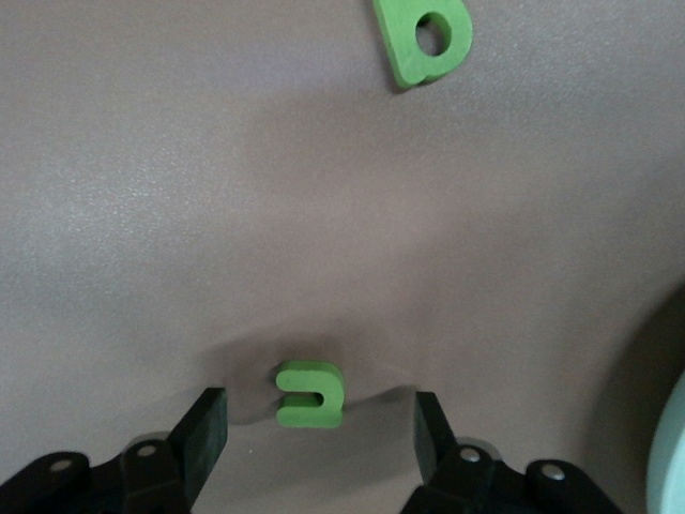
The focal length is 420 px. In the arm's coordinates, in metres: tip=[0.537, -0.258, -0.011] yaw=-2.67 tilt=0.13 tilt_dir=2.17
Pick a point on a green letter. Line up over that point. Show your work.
Green letter: pixel (311, 393)
Where the gripper would land: (319, 418)
Gap right in the picture ≈ -0.003 m
Gap up in the picture ≈ 0.015 m
Picture right, in the arm's axes = (cos(yaw), sin(yaw)) = (cos(-2.67), sin(-2.67)) = (-0.891, -0.454)
Picture up, in the arm's axes = (-sin(yaw), cos(yaw)) = (0.454, -0.891)
Move = gap right × picture right + gap up × picture up = -0.003 × (-0.891, -0.454) + 0.015 × (0.454, -0.891) = (0.009, -0.012) m
Goal = tip + move = (0.537, -0.258) + (0.009, -0.012) = (0.546, -0.270) m
Distance to move = √(0.009² + (-0.012)²) = 0.015 m
Lined up to begin with (within 0.02 m)? 0.015 < 0.02, so yes
